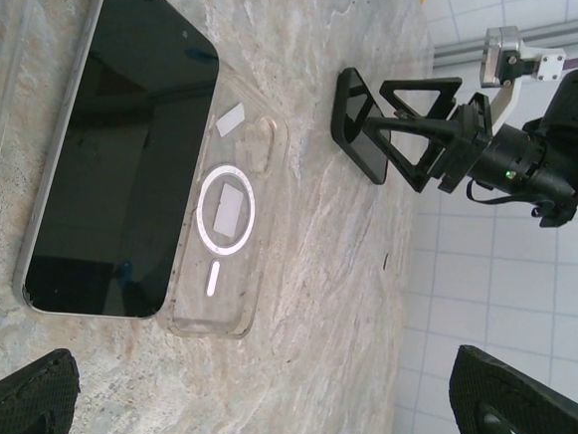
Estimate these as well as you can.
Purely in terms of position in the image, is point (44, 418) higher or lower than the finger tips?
lower

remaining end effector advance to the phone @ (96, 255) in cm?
7.0

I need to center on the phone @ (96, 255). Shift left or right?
left

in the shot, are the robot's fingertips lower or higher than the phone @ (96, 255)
lower

